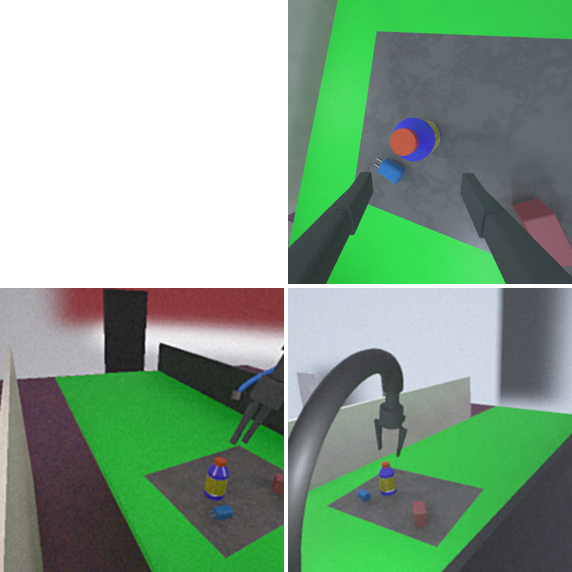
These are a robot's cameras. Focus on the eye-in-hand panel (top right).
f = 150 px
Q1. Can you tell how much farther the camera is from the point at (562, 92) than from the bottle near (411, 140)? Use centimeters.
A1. around 7.7 centimetres

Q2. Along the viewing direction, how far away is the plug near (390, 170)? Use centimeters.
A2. around 26.2 centimetres

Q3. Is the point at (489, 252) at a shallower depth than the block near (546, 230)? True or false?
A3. false

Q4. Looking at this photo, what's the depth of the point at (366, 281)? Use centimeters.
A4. around 33.0 centimetres

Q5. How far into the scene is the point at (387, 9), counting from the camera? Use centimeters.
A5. around 26.5 centimetres

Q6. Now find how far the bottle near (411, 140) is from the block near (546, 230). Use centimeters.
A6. around 21.0 centimetres

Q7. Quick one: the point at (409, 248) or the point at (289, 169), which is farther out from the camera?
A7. the point at (289, 169)

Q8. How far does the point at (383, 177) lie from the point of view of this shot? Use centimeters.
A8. around 29.8 centimetres

